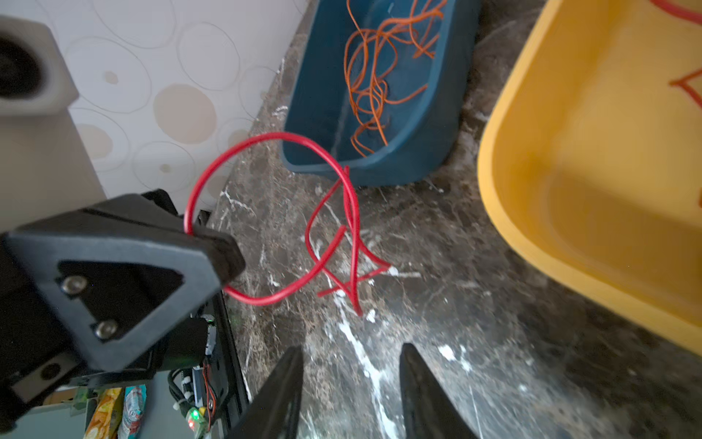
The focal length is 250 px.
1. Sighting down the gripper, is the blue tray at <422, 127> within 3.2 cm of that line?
no
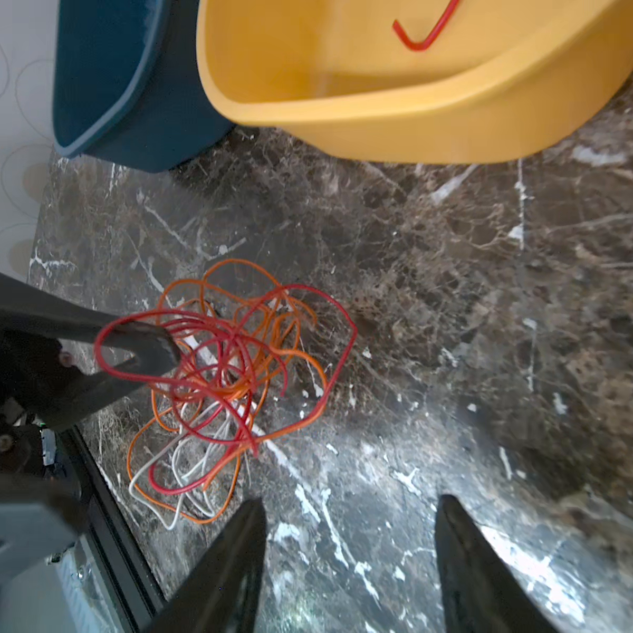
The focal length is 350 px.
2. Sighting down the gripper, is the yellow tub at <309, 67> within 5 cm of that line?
no
